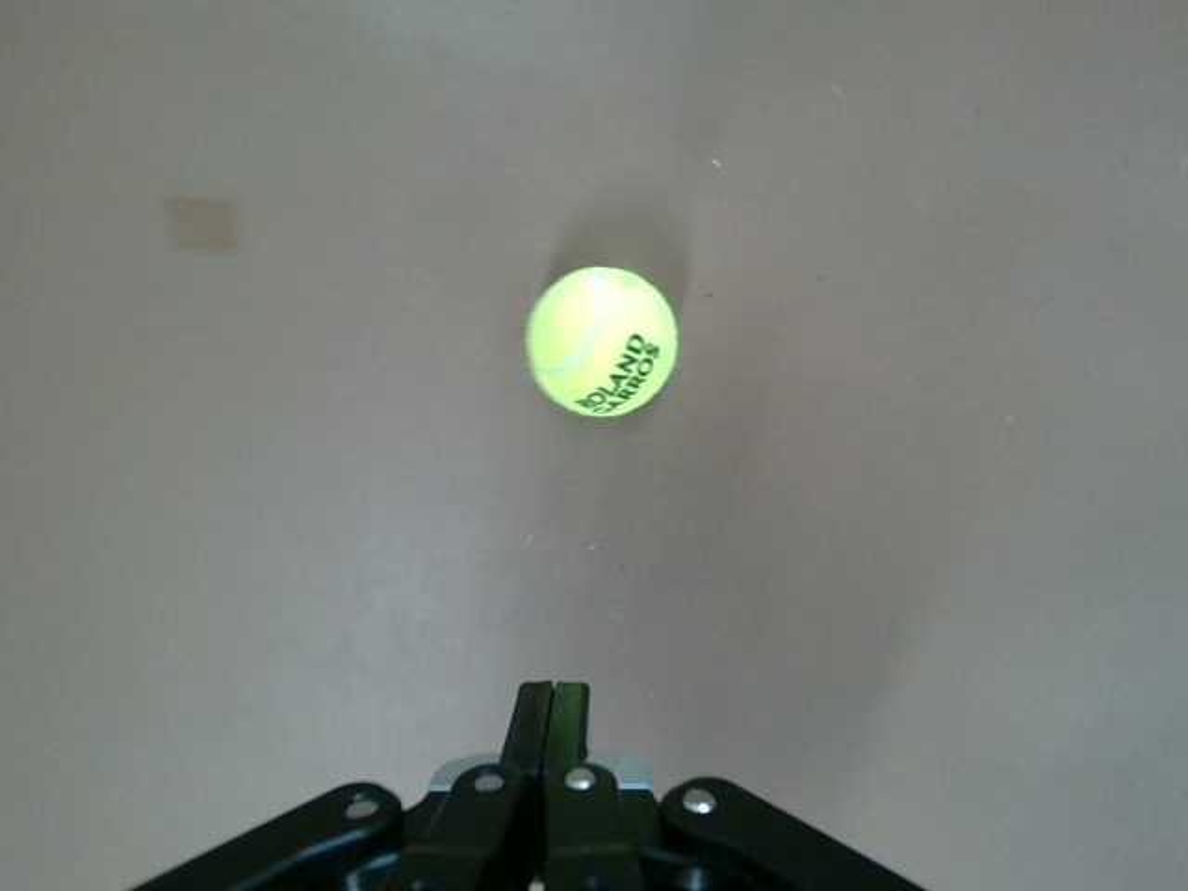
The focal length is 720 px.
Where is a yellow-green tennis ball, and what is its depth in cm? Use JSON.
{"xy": [602, 344], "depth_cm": 28.9}
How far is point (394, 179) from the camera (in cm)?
32.9
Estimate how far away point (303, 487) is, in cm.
38.3
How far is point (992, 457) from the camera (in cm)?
41.0
